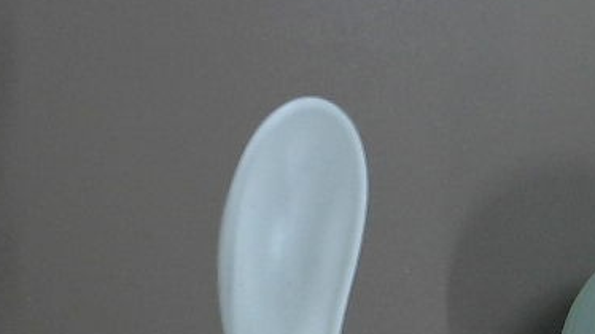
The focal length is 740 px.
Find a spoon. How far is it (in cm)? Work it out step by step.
Location: (293, 221)
Opposite edges: (222, 317), (341, 325)
Size in pixels = sqrt((341 - 222)^2 + (325 - 317)^2) = 119 px
True size: about 2.7 cm
Distance = focal length * true size / size in pixels = 740 * 2.7 / 119 = 16.8 cm
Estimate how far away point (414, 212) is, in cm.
32.1
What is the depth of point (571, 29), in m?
0.363
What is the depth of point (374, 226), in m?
0.314
